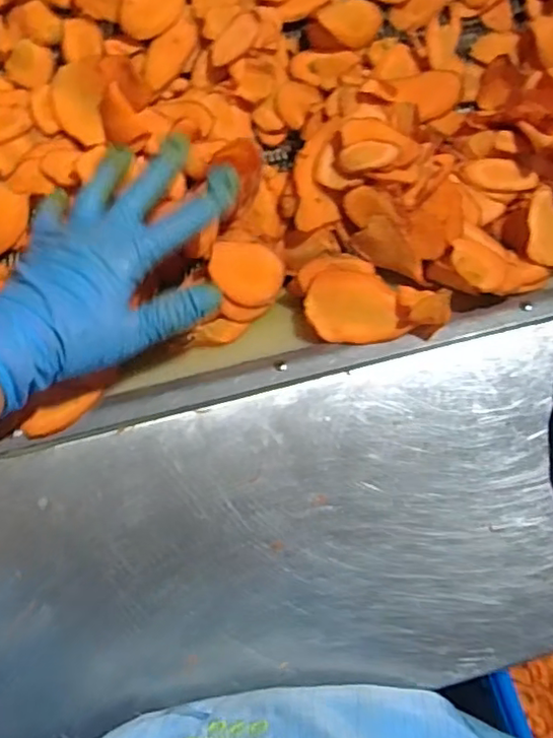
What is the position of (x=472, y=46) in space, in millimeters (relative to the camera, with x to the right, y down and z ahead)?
(156, -259, 513)

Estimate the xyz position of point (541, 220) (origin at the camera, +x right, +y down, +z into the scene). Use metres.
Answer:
(0.178, -0.100, 0.438)

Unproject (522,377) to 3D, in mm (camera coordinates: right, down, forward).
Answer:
(150, 5, 402)

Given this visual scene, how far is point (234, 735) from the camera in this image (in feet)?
0.876

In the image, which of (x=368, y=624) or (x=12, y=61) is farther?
(x=12, y=61)

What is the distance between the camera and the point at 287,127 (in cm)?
47.2

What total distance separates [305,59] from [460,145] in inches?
5.29

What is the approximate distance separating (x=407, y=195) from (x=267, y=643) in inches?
11.34

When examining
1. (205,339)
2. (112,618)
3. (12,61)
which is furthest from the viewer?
(12,61)

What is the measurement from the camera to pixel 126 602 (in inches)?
13.93

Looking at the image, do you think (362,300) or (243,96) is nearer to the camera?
(362,300)

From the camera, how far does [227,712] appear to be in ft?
0.934

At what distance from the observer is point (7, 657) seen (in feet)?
1.128

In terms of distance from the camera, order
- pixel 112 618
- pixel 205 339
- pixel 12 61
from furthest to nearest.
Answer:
pixel 12 61 > pixel 205 339 > pixel 112 618

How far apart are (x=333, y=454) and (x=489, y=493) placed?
0.095m

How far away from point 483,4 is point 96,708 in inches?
22.34

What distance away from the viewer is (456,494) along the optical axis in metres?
0.386

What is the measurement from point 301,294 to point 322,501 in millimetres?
129

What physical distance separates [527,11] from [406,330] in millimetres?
313

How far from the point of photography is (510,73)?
49.1cm

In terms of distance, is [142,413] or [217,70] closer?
[142,413]

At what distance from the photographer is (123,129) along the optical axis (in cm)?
44.0

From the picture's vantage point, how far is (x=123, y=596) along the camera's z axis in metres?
0.354
